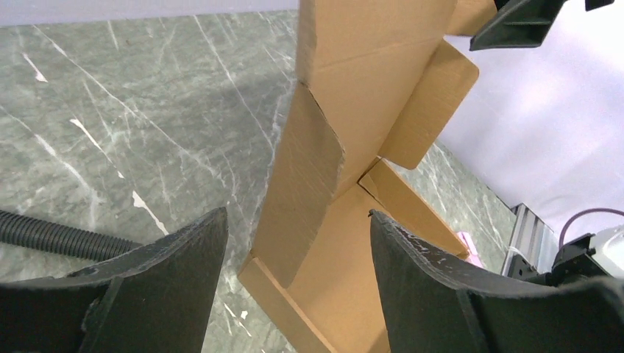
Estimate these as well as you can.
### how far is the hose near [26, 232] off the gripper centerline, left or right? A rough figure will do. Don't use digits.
twenty-three centimetres to the left

